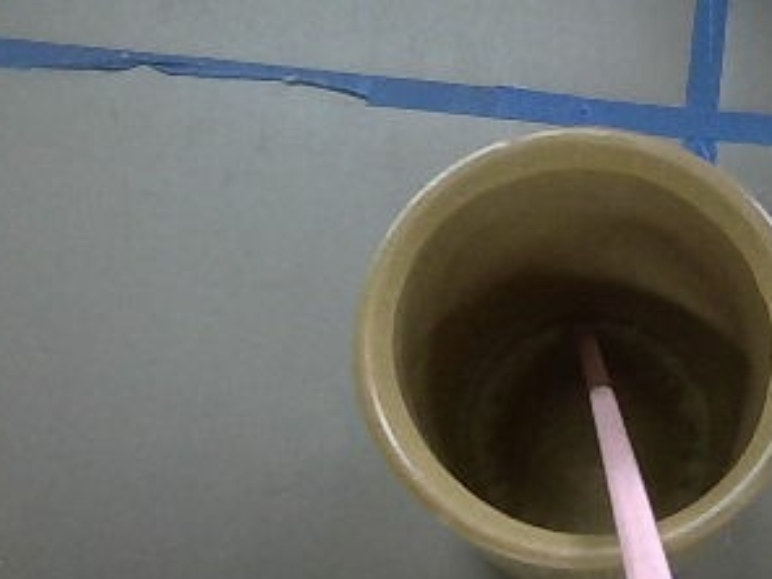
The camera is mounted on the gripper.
camera depth of the cylinder at (556, 230) (centimeters): 25.0
width across the cylinder at (556, 230) (centimeters): 8.1
